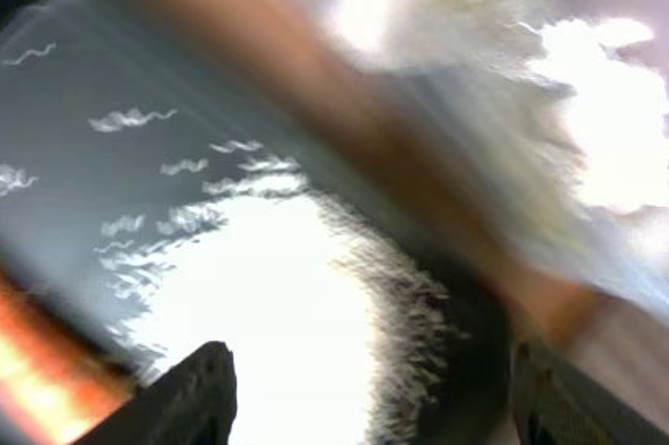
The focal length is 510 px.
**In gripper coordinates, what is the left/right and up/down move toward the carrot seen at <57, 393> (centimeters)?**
Left by 11.4 cm / down by 8.0 cm

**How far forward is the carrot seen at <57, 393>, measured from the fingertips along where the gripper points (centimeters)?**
6.3 cm

